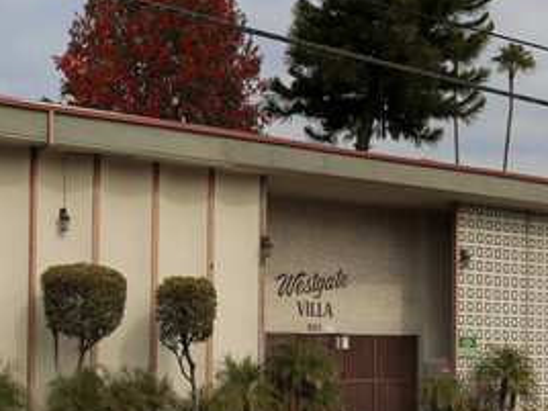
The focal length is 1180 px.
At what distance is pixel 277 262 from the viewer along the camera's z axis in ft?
77.8

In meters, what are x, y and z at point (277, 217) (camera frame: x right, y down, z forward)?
(0.06, 0.25, 23.77)

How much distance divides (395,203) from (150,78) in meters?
18.5

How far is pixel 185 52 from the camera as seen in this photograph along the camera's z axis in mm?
41553

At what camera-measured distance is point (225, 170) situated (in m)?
21.2

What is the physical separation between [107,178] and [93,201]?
0.50m

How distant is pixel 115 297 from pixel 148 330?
6.77 feet

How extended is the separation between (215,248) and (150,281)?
4.88 feet

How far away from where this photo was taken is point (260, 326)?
70.8 feet

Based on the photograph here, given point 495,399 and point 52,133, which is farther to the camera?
point 495,399

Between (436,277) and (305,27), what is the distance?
58.1ft

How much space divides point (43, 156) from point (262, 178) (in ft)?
14.3

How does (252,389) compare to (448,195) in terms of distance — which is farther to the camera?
(448,195)

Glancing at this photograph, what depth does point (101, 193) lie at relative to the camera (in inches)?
778

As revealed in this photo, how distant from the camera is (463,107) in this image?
42447 mm

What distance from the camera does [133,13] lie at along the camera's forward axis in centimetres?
4188

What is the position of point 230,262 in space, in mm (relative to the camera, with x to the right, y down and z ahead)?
(-796, 1036, 21309)

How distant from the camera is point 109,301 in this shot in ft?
59.8

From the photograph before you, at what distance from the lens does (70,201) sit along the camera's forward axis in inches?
765

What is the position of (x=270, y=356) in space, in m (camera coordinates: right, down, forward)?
(-0.06, 2.77, 21.52)
